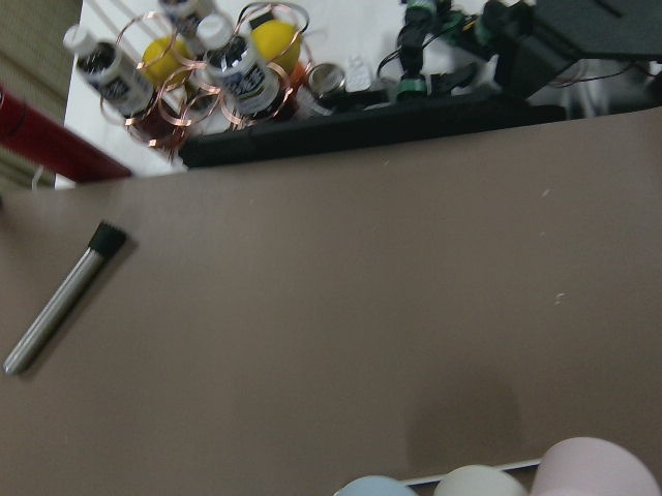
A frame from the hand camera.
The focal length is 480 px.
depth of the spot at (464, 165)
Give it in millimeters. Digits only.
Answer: 493
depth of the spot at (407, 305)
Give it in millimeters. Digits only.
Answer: 468
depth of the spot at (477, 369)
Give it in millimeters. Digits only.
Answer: 439
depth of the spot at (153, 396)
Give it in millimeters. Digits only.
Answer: 497
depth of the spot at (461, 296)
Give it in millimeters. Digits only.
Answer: 459
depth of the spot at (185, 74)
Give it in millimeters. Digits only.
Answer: 634
